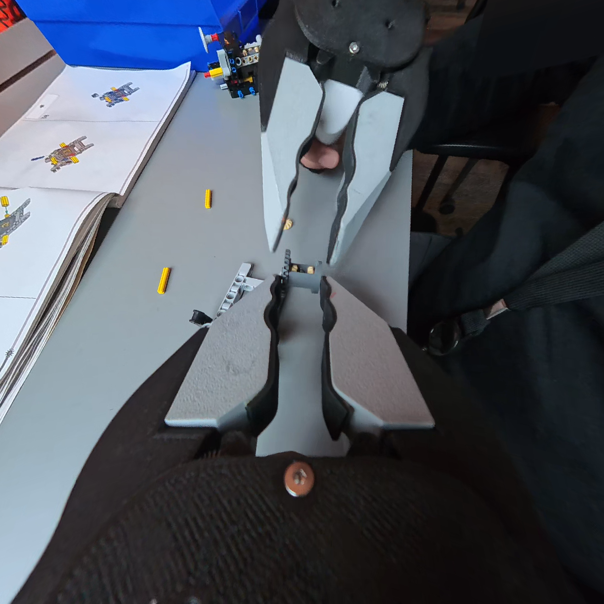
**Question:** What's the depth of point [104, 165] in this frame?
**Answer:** Approx. 27.2 centimeters.

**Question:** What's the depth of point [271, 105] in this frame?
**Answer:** Approx. 13.7 centimeters.

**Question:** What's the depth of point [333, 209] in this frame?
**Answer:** Approx. 23.8 centimeters.

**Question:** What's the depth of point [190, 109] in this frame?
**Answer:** Approx. 32.6 centimeters.

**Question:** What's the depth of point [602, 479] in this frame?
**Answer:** Approx. 12.0 centimeters.

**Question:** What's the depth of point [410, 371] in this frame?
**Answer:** Approx. 7.7 centimeters.

